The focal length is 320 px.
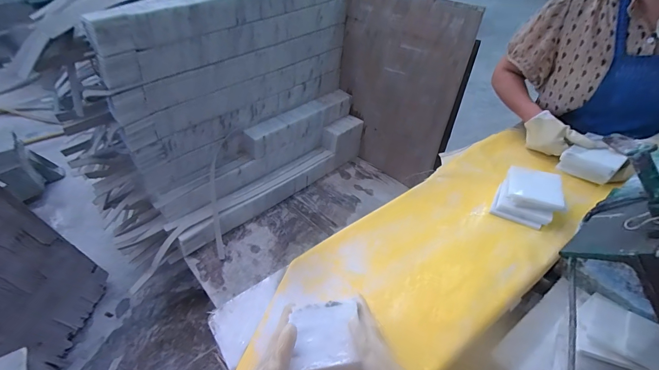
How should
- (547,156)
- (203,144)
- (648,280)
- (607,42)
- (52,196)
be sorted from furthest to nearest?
(52,196), (203,144), (547,156), (607,42), (648,280)

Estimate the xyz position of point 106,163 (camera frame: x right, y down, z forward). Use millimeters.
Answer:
(-937, -89, 1339)

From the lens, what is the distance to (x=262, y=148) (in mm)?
1463

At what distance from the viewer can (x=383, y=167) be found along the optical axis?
165.2cm

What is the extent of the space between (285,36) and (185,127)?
0.572 meters

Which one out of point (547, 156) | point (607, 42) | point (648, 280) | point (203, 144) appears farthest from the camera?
point (203, 144)

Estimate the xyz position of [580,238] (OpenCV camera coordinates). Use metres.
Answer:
(0.352, 0.075, 0.447)

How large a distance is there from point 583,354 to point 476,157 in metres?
0.486

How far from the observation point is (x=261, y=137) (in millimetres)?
1422

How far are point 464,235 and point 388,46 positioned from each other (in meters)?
1.043

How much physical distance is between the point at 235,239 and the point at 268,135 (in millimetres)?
485

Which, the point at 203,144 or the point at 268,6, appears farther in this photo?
the point at 203,144

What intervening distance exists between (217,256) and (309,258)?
0.809 metres

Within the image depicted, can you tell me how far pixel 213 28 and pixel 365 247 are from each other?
1.007m

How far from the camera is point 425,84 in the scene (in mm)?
1336

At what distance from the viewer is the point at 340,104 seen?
1.652 meters

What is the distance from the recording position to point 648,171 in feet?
1.211

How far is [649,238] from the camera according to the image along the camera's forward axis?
1.242 ft

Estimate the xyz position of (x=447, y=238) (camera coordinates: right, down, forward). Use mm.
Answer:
(249, 113, 672)

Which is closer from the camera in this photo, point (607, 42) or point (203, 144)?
point (607, 42)

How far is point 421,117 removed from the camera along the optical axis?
4.560ft

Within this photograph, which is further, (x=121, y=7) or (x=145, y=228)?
(x=145, y=228)

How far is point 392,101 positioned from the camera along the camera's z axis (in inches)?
59.42
